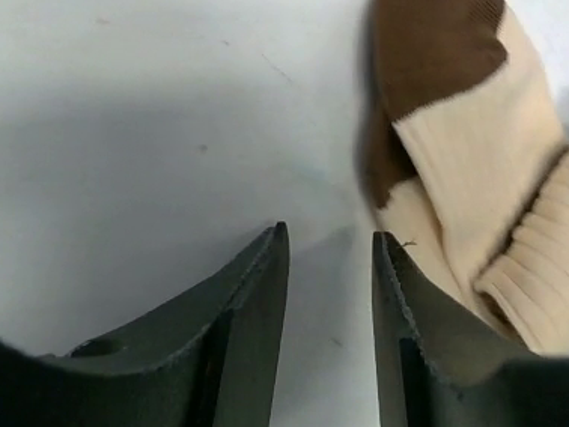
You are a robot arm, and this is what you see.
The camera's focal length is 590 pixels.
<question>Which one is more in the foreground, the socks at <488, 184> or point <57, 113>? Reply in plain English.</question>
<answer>Between the socks at <488, 184> and point <57, 113>, the lens is nearest to point <57, 113>.</answer>
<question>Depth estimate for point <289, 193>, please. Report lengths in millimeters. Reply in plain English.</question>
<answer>From the lens, point <289, 193> is about 155 millimeters away.</answer>
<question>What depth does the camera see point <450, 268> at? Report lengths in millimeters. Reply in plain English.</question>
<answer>The depth of point <450, 268> is 178 millimeters.</answer>
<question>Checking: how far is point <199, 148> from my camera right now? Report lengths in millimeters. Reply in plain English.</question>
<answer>Along the camera's viewing axis, point <199, 148> is 140 millimeters out.</answer>
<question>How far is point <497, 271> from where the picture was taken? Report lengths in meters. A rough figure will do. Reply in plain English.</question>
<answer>From the lens, point <497, 271> is about 0.18 meters away.</answer>
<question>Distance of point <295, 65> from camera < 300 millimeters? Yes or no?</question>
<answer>yes</answer>
